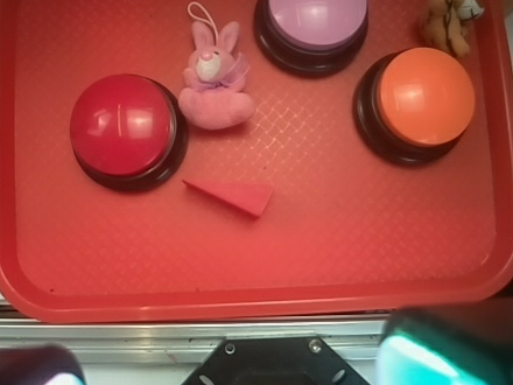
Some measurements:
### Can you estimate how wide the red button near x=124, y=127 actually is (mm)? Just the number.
78

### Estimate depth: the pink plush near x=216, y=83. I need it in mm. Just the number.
273

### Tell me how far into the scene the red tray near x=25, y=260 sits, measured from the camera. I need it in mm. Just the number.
299

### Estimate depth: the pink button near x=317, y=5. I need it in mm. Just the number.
266

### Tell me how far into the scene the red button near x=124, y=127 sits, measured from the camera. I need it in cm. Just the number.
26.8

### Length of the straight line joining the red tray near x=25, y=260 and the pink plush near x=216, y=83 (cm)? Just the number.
20.2

